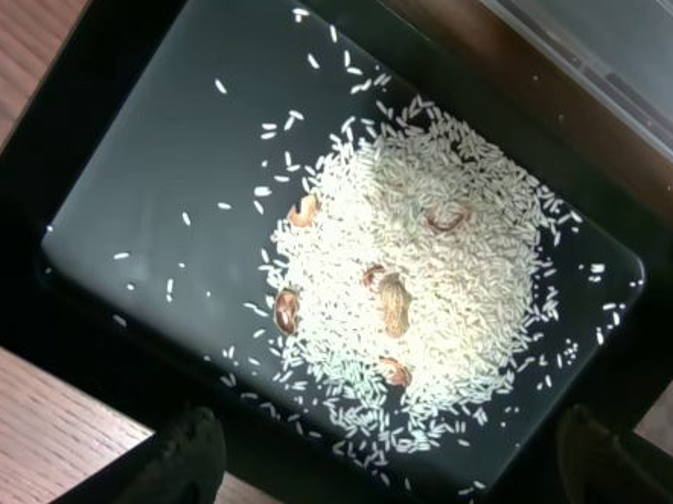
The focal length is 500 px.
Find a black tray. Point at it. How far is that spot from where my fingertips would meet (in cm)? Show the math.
Where the fingertips would meet: at (382, 433), depth ≈ 9.5 cm
Black tray: at (43, 311), depth ≈ 21.3 cm
Ahead = object depth − fingertip depth = 21.3 − 9.5 = 11.8 cm
Right of the fingertips ≈ -14.8 cm
Down from the fingertips ≈ -1.1 cm
Distance = √(ahead² + right² + down²) = √(11.8² + (-14.8)² + (-1.1)²) = 19.0 cm
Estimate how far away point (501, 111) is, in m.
0.21
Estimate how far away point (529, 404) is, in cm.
25.0
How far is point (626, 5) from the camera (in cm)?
20.7
